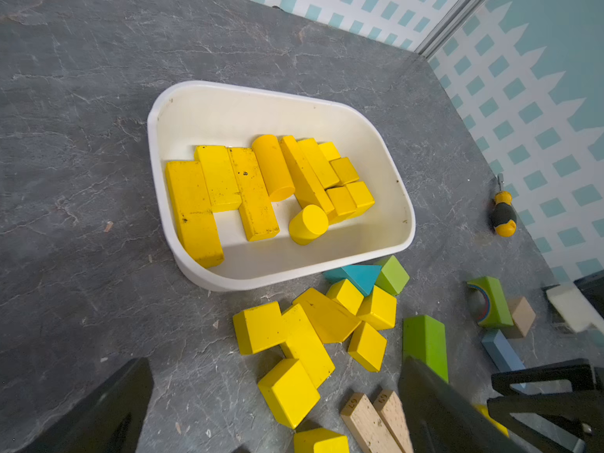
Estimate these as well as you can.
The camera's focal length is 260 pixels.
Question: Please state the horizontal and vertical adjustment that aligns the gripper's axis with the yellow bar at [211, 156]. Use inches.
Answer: 2.3 inches left, then 1.3 inches up

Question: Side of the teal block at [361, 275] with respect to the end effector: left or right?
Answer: Right

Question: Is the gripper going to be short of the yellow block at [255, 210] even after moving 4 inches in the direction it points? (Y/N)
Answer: Y

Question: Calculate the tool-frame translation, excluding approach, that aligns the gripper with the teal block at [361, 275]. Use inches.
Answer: 3.5 inches right, then 2.7 inches down

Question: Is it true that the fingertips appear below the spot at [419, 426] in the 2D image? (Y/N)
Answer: N

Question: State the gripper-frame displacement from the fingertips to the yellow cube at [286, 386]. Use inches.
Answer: 0.4 inches right, then 3.6 inches down, then 2.2 inches forward

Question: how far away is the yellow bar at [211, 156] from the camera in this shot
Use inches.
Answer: Approximately 9.7 inches

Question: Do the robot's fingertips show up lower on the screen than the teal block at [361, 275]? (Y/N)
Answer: Y

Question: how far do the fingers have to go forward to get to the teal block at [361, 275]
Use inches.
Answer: Approximately 5.8 inches

